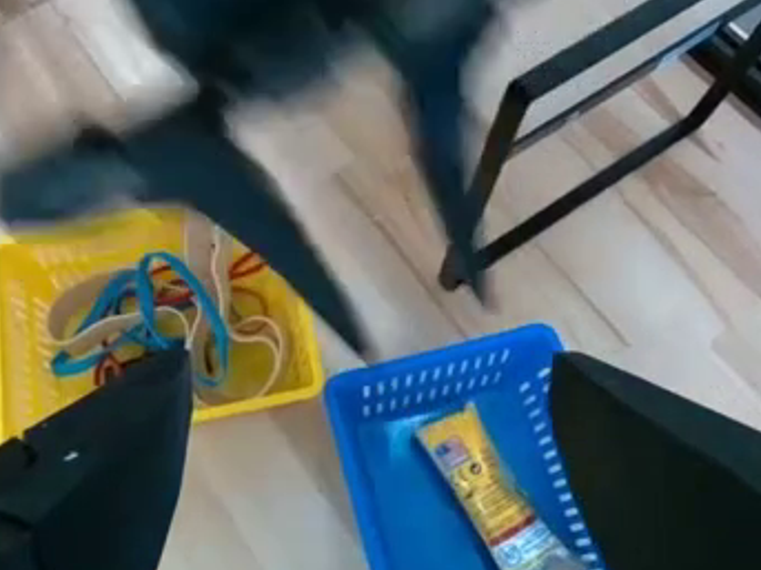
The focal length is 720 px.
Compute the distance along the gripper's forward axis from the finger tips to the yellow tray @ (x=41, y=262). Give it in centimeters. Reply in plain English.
In the pointing direction, the distance still to close between the jaws and the yellow tray @ (x=41, y=262) is 26.2 cm.
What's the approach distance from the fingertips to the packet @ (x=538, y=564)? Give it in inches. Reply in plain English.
The fingertips would draw even with the packet @ (x=538, y=564) after a forward move of 6.3 in.
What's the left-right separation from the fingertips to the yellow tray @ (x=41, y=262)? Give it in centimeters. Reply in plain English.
The left/right gap between the gripper fingers and the yellow tray @ (x=41, y=262) measures 15.2 cm to the left.
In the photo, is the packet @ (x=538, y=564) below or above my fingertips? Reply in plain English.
In the photo, the packet @ (x=538, y=564) is below the fingertips.
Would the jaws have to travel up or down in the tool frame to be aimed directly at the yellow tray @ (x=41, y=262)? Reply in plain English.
In the tool frame, the vertical direction toward the yellow tray @ (x=41, y=262) is down.
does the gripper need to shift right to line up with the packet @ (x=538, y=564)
Yes
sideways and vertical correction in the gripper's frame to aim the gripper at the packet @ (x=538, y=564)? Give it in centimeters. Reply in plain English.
In the gripper's frame, pointing the fingers straight at the packet @ (x=538, y=564) calls for a shift of 9.5 cm to the right and 19.0 cm down.
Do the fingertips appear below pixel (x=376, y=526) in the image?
No.
